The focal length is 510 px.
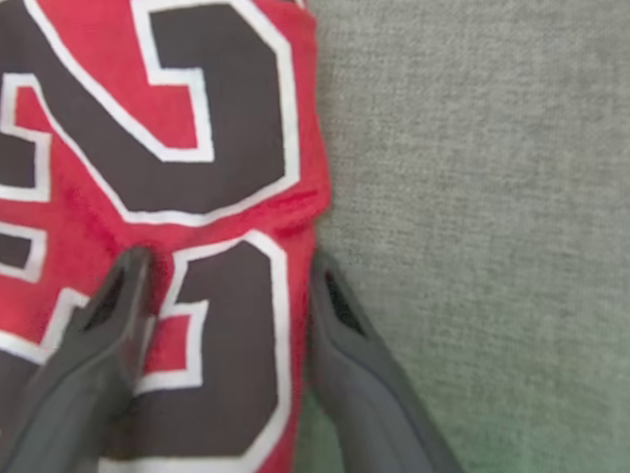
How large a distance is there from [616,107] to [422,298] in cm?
4.5

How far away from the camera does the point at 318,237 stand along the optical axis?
0.332 feet

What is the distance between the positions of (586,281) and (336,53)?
6.3cm

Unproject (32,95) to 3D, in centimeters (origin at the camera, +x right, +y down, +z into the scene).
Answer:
(-5.9, -3.0, 9.9)

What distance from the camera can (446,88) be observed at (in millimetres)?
101

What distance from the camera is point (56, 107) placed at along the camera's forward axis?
0.10 m

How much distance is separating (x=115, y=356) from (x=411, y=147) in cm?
6.5

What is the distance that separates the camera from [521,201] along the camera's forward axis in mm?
93

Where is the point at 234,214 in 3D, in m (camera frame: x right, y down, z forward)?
(-0.016, -0.004, 0.098)

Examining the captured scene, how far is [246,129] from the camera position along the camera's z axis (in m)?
0.10

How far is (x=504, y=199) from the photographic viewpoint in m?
0.09

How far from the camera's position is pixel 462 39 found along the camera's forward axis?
0.10m

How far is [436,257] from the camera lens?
0.09 m

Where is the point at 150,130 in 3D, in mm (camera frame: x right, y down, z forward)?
(-32, -21, 97)

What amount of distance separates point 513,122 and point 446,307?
0.04 m

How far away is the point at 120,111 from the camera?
0.10 metres

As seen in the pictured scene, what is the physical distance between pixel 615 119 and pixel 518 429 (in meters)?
0.05
